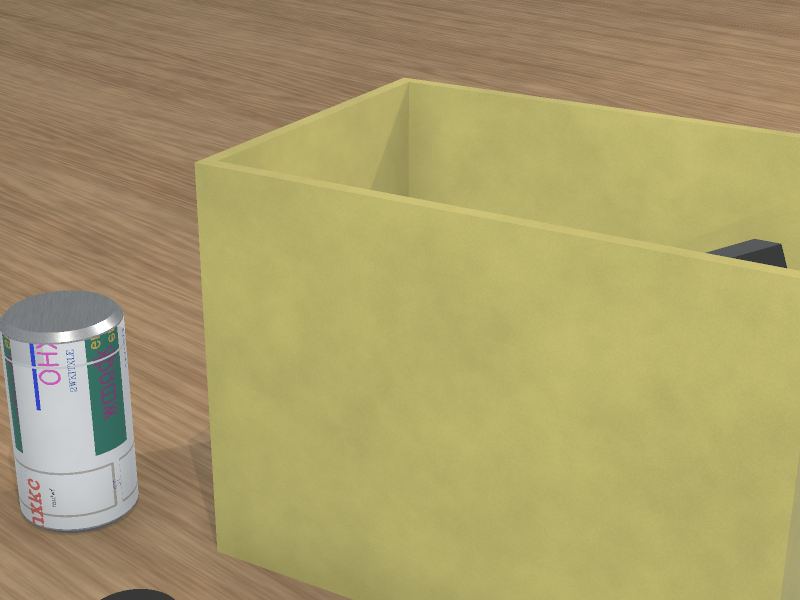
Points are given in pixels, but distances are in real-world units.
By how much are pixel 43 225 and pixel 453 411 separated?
69.9 cm

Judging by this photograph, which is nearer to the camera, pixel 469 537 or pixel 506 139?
pixel 469 537

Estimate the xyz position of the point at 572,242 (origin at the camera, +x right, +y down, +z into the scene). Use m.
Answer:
(0.072, -0.024, 0.567)

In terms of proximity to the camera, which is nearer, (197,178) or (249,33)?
(197,178)

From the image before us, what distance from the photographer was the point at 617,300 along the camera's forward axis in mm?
566

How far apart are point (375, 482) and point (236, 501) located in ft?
0.308

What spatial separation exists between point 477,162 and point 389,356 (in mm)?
203

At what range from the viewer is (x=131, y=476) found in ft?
2.529

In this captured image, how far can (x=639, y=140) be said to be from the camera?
0.745 meters

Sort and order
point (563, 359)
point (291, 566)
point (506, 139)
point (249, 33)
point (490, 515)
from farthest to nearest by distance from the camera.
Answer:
point (249, 33)
point (506, 139)
point (291, 566)
point (490, 515)
point (563, 359)

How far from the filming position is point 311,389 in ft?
2.194

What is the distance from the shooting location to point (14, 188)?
132.3 cm

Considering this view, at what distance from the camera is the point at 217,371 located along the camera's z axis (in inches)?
27.46

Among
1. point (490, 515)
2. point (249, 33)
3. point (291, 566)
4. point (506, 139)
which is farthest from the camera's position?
point (249, 33)

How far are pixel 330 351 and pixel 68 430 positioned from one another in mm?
169

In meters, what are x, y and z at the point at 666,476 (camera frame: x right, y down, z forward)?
(0.113, 0.075, 0.582)

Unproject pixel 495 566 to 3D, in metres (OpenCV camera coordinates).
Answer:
(0.045, 0.126, 0.647)

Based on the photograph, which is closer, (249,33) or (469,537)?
(469,537)

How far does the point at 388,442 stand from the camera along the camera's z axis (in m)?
0.655

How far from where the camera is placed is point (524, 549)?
63.5cm

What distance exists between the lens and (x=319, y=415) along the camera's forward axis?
2.204ft

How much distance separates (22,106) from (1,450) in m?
0.847

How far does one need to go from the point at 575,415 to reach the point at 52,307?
307 mm
